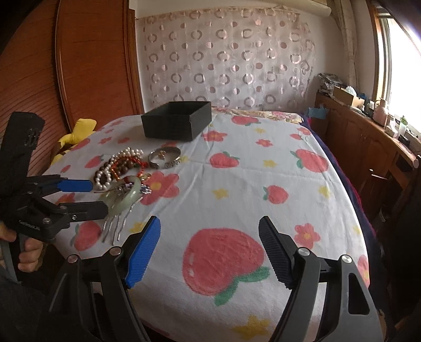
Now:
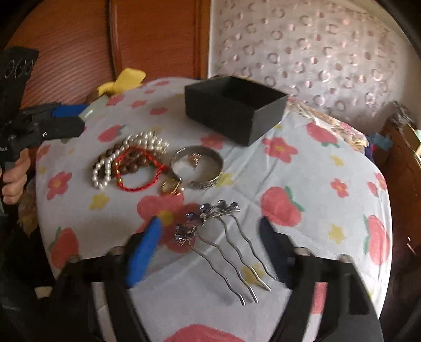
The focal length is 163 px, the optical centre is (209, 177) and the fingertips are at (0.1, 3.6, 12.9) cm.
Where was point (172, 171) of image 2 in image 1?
[151, 163]
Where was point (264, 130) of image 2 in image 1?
[200, 128]
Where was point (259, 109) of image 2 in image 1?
[192, 113]
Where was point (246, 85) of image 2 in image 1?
[183, 103]
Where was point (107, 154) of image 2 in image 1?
[101, 169]
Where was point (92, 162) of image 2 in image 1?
[91, 177]
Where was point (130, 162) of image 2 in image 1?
[122, 167]
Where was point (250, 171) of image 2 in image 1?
[198, 151]
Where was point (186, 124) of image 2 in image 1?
[148, 141]
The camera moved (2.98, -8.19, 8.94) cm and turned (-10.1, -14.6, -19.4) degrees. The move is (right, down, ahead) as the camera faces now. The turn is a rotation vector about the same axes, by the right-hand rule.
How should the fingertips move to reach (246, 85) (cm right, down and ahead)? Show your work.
Match in image 1: (183, 103)
Lens distortion: too large to triangulate
Depth by eye ≈ 27.3 cm
Right of the camera ≈ 7.2 cm
Down from the camera ≈ -18.0 cm
From the fingertips = (right, down, depth) − fingertips = (7.2, -18.0, 27.3) − (0.1, 3.6, 12.9) = (7.1, -21.6, 14.4) cm
Between the fingers? no
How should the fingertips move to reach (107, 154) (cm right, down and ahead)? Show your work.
Match in image 1: (101, 169)
Lens distortion: too large to triangulate
Depth by eye ≈ 18.3 cm
Right of the camera ≈ -13.6 cm
Down from the camera ≈ -3.0 cm
From the fingertips = (right, down, depth) − fingertips = (-13.6, -3.0, 18.3) − (0.1, 3.6, 12.9) = (-13.7, -6.6, 5.4) cm
Between the fingers? no
